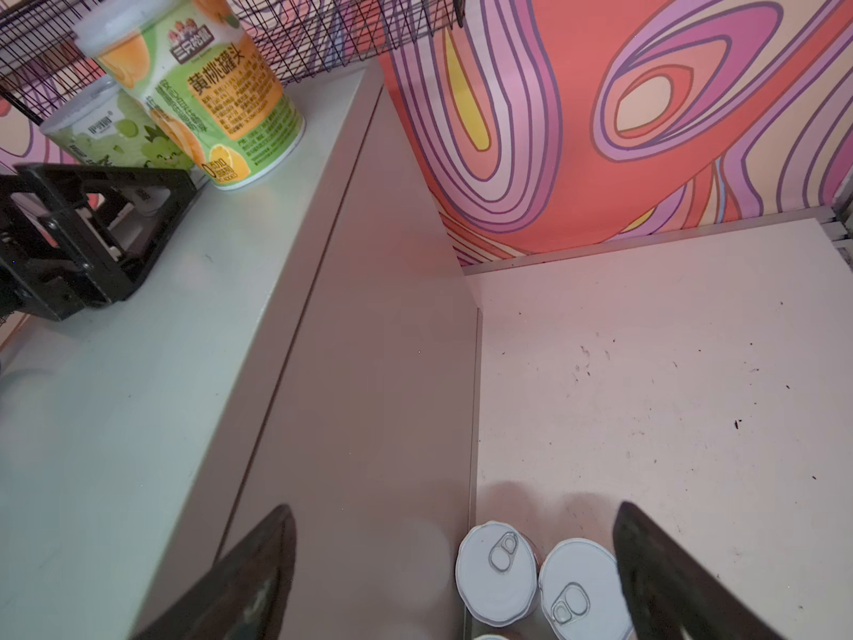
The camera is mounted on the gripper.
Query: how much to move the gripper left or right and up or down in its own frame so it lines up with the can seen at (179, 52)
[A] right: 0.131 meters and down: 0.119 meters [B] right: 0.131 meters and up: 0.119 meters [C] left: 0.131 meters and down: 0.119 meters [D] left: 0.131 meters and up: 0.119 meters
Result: [D] left: 0.131 meters and up: 0.119 meters
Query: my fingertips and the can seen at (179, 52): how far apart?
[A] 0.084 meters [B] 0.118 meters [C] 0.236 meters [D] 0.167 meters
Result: [C] 0.236 meters
